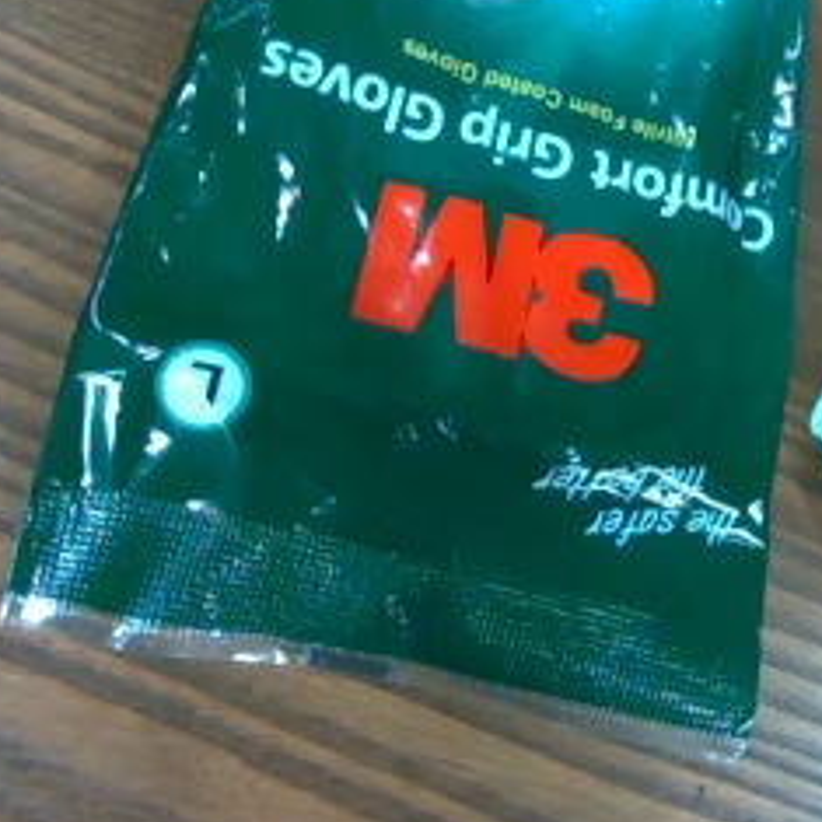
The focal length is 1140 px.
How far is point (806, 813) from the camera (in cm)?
23.8
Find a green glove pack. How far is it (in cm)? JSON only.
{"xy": [407, 470], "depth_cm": 21.0}
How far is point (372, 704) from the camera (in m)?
0.211
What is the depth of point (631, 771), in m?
0.226
